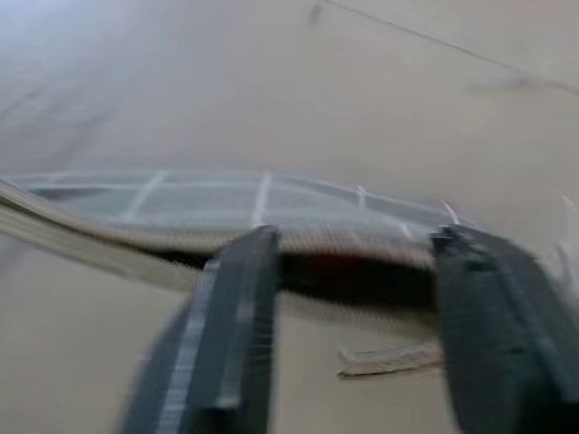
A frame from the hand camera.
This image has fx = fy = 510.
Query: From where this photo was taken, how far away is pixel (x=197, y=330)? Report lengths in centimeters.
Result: 7cm or so.
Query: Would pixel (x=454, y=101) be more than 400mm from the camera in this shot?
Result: No
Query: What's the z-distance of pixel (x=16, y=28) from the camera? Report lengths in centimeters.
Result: Pixel (x=16, y=28) sits about 40cm away.
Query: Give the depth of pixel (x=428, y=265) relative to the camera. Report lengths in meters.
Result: The depth is 0.10m.
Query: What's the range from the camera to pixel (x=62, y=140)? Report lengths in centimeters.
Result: Looks like 32cm.
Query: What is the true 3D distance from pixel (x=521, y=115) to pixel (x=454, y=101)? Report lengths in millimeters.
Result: Roughly 37mm.
